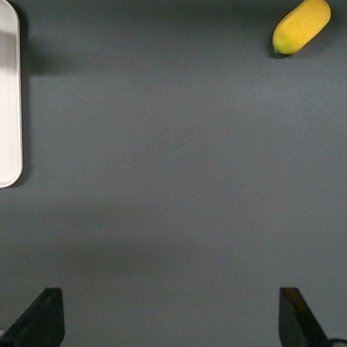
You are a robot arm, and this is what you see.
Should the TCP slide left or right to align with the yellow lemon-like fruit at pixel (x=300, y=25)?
Right.

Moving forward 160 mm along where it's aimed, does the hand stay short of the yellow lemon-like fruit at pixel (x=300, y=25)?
Yes

